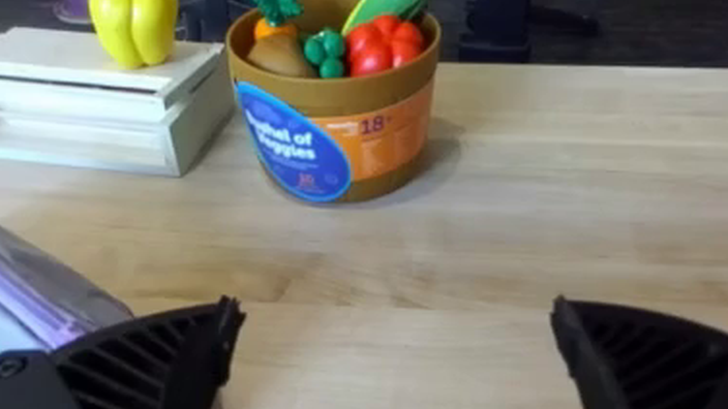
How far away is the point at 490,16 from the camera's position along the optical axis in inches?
56.54

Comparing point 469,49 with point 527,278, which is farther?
point 469,49

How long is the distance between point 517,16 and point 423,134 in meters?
1.040

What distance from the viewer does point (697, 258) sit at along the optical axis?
425 millimetres

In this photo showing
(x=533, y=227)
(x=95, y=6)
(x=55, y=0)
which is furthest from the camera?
(x=55, y=0)

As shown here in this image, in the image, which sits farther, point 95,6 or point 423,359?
point 95,6

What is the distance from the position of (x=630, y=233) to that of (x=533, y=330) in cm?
11.2

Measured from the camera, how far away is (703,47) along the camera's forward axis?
2492 millimetres

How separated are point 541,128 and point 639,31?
2.305 metres

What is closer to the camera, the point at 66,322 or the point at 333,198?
the point at 66,322

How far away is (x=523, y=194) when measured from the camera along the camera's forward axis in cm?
48.3

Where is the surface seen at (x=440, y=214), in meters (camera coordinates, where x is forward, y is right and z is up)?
(0.470, 0.051, -0.007)

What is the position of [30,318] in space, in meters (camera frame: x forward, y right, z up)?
(0.273, -0.127, -0.044)

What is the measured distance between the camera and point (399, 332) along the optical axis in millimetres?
386

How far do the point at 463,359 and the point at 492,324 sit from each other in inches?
1.23

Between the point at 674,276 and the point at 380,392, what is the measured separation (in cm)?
19.4

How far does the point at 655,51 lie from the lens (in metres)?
2.471

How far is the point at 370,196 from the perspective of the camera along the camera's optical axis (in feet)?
1.564

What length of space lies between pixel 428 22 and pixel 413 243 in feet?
0.484

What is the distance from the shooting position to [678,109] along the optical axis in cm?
56.9

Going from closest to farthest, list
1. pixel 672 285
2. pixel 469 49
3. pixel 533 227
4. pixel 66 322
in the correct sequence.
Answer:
pixel 66 322, pixel 672 285, pixel 533 227, pixel 469 49

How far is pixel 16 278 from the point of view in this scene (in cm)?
28.5

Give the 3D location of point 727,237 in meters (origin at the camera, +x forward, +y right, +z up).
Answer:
(0.440, 0.230, -0.021)
